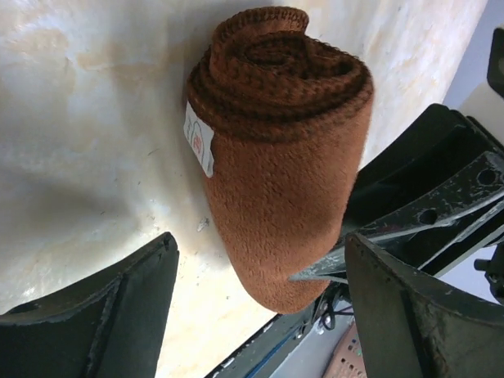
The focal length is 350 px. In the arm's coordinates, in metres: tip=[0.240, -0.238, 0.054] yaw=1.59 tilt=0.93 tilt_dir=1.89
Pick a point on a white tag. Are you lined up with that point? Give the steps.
White tag: pixel (197, 130)
Spot straight below the gripper: (237, 229)
Error right in the picture ~ -0.007 m
Error up in the picture ~ 0.046 m
Picture right, in the arm's axes = (cos(yaw), sin(yaw)) = (cos(1.59), sin(1.59)) = (-0.019, 1.000)
Picture up, in the arm's axes = (-sin(yaw), cos(yaw)) = (-1.000, -0.019)
Move = error right * picture right + error up * picture up = -0.007 * (-0.019, 1.000) + 0.046 * (-1.000, -0.019) = (-0.046, -0.008) m
Goal = tip + move = (0.240, -0.238) + (-0.046, -0.008) = (0.194, -0.246) m
Length of the move = sqrt((-0.046)**2 + (-0.008)**2) = 0.047 m
Lined up (within 0.02 m)? 0.047 >= 0.02, so no
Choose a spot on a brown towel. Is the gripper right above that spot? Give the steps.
Brown towel: pixel (279, 90)
Spot straight below the gripper: (237, 229)
Error right in the picture ~ 0.004 m
Error up in the picture ~ 0.064 m
Picture right, in the arm's axes = (cos(yaw), sin(yaw)) = (cos(1.59), sin(1.59)) = (-0.019, 1.000)
Picture up, in the arm's axes = (-sin(yaw), cos(yaw)) = (-1.000, -0.019)
Move = error right * picture right + error up * picture up = 0.004 * (-0.019, 1.000) + 0.064 * (-1.000, -0.019) = (-0.064, 0.003) m
Goal = tip + move = (0.240, -0.238) + (-0.064, 0.003) = (0.176, -0.235) m
Length of the move = sqrt((-0.064)**2 + 0.003**2) = 0.064 m
Lined up (within 0.02 m)? 0.064 >= 0.02, so no
